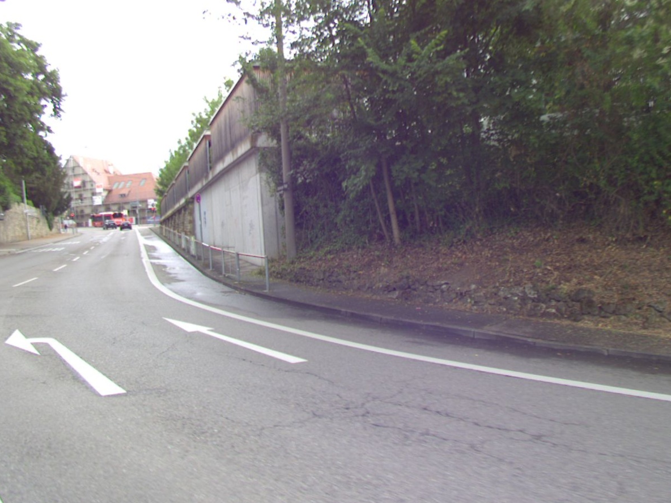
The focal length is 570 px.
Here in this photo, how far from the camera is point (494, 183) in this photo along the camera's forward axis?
43.0 ft

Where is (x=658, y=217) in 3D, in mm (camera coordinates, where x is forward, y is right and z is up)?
(10530, 5886, 613)

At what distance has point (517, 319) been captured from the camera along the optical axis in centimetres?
1011

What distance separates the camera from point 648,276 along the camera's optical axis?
31.5ft

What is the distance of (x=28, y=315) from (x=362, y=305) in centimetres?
744

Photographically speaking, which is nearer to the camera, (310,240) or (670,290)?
(670,290)

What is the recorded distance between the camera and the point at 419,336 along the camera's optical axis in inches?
397

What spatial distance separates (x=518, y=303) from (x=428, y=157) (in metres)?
3.98

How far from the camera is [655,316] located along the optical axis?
898 centimetres

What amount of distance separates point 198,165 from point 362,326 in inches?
1031

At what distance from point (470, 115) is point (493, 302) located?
358 centimetres

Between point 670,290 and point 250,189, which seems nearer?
point 670,290

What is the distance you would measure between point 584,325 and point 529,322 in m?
0.89

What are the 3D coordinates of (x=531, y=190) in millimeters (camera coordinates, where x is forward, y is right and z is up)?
(12002, 4117, 1248)

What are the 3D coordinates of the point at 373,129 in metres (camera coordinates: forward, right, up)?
(12.93, 0.86, 2.72)

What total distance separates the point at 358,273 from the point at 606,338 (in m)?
6.35

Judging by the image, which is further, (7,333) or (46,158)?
(46,158)

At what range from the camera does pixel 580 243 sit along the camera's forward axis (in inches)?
436

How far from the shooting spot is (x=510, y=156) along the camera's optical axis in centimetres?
1190

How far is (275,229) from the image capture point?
2030cm

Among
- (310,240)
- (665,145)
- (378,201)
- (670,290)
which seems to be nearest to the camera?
(670,290)

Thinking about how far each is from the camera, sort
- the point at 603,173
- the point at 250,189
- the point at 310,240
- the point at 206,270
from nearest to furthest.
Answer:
the point at 603,173
the point at 310,240
the point at 250,189
the point at 206,270

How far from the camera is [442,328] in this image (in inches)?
389
